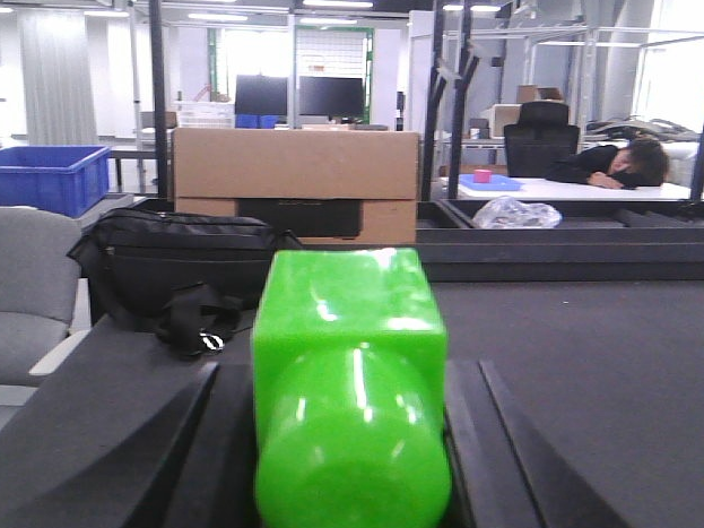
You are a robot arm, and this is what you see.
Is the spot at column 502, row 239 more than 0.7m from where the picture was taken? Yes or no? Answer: Yes.
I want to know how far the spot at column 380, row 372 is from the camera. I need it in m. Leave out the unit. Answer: 0.09
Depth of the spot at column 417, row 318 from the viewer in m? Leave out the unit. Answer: 0.09
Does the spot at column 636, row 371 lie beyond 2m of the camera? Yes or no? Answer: No.
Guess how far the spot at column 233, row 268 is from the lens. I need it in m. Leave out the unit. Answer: 0.86
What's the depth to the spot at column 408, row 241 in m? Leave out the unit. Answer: 1.10
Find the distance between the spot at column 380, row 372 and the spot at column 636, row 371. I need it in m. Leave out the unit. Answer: 0.79
